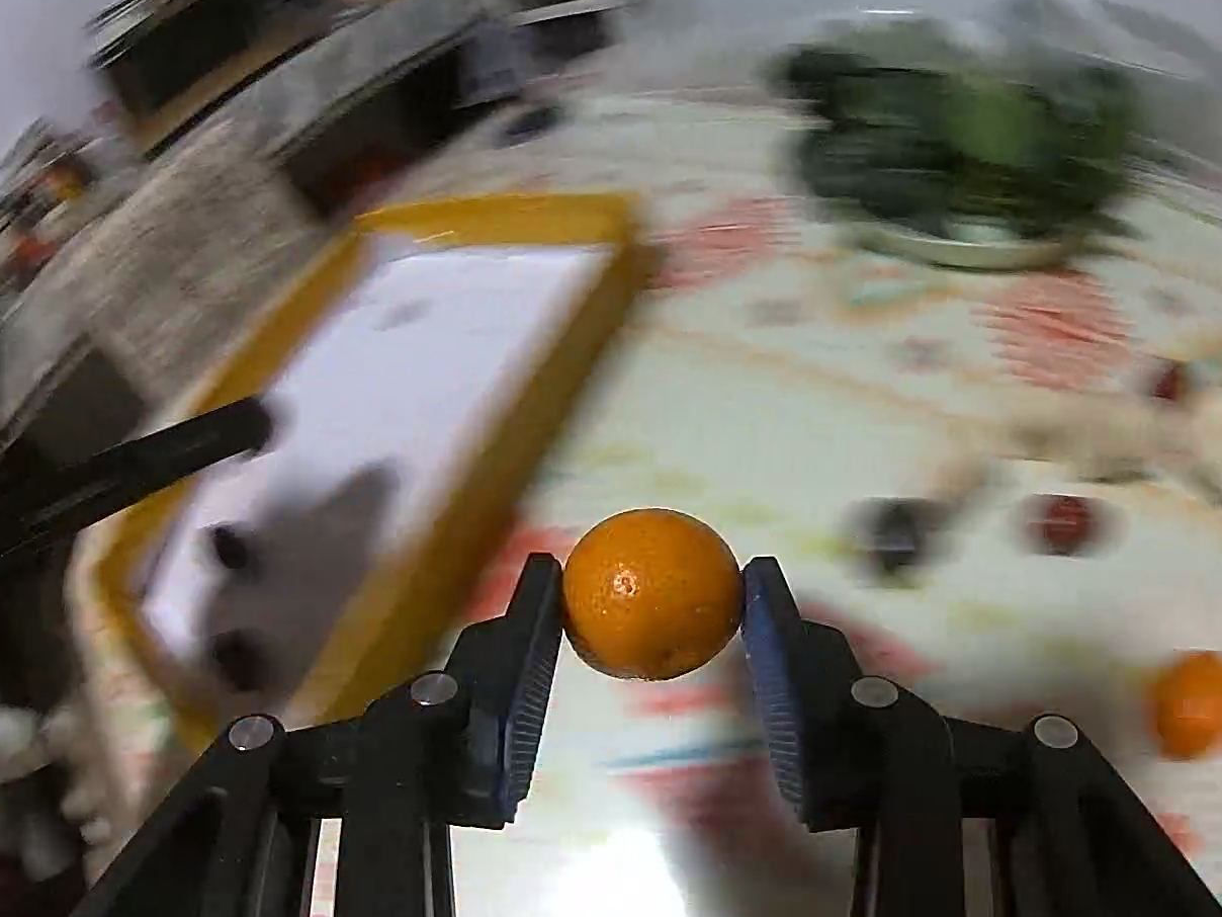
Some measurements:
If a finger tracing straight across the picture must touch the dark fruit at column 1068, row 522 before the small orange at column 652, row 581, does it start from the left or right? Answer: right
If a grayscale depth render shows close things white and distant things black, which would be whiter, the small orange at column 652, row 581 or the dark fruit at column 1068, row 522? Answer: the small orange
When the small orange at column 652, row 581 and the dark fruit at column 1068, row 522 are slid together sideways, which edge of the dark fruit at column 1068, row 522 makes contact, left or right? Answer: left
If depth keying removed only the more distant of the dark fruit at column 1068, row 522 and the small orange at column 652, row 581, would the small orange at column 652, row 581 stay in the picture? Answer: yes
